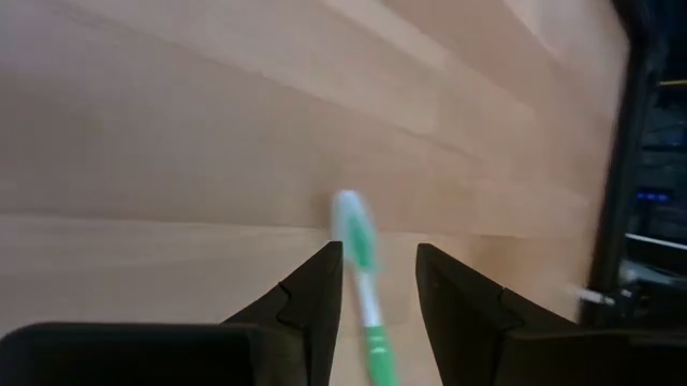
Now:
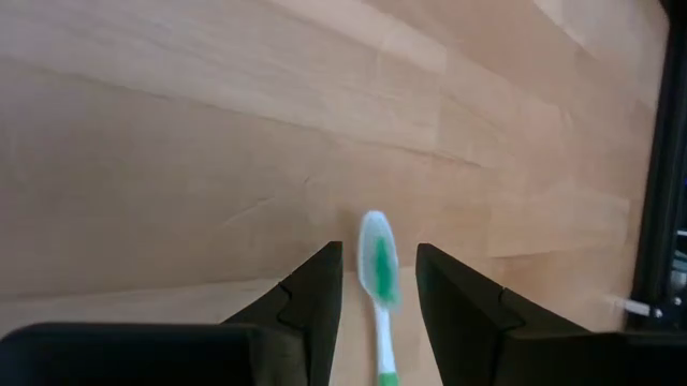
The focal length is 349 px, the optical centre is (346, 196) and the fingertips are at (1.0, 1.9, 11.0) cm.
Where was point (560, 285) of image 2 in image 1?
[528, 268]
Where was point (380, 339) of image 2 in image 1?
[362, 298]
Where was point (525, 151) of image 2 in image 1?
[506, 147]
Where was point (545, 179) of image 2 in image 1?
[521, 174]
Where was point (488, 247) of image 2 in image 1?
[470, 226]
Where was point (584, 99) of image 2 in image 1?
[555, 106]
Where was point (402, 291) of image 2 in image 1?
[380, 258]
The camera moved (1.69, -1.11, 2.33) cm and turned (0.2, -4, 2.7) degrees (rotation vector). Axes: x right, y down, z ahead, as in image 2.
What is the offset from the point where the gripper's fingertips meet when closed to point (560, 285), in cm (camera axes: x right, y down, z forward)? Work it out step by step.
In image 1: (528, 268)
Lens distortion: small
Corrected for the turn = (528, 268) rotated by (-0.2, 4, -2.7) degrees = (564, 263)
Disparity in y = 263 − 285 = -22 px
Pixels from centre = 263 − 196 = 67 px
Depth = (focal length × move down − pixels from centre × move ahead) ÷ disparity = (349 × (-1.11) − 67 × 2.33) ÷ (-22) = (-387.39 − 156.11) ÷ (-22) = -543.5 ÷ (-22) = 24.7 cm
Right of the camera ≈ 15.4 cm
Down from the camera ≈ 6.4 cm
From the fingertips = (right, down, depth) − fingertips = (15.4, 6.4, 24.7) − (1.0, 1.9, 11.0) = (14.4, 4.5, 13.7) cm
Would the fingertips close on that exact spot? no
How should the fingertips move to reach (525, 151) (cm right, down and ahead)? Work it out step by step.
In image 1: (506, 147)
Lens distortion: small
Corrected for the turn = (506, 147) rotated by (-0.2, 4, -2.7) degrees = (534, 138)
Disparity in y = 138 − 151 = -13 px
Pixels from centre = 138 − 196 = -58 px
Depth = (focal length × move down − pixels from centre × move ahead) ÷ disparity = (349 × (-1.11) − (-58) × 2.33) ÷ (-13) = (-387.39 − (-135.14)) ÷ (-13) = -252.25 ÷ (-13) = 19.4 cm
Right of the camera = (x − centre x) × depth ÷ focal length = (525 − 346) × 19.4 ÷ 349 = 10.0 cm
Down from the camera = (y − centre y) × depth ÷ focal length = (151 − 196) × 19.4 ÷ 349 = -2.5 cm
From the fingertips = (right, down, depth) − fingertips = (10.0, -2.5, 19.4) − (1.0, 1.9, 11.0) = (9.0, -4.4, 8.4) cm
Would the fingertips close on that exact spot? no
